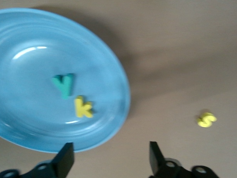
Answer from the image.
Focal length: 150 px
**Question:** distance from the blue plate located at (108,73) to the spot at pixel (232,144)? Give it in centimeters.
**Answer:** 27.1 centimeters

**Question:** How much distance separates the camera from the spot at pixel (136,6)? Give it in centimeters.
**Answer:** 15.4 centimeters

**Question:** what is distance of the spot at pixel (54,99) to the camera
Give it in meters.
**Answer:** 0.203 meters

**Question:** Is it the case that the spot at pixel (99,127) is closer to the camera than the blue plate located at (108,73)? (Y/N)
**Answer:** N

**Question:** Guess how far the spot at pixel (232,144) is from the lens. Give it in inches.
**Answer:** 10.6 inches

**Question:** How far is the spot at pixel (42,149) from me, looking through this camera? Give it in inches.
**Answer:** 8.9 inches

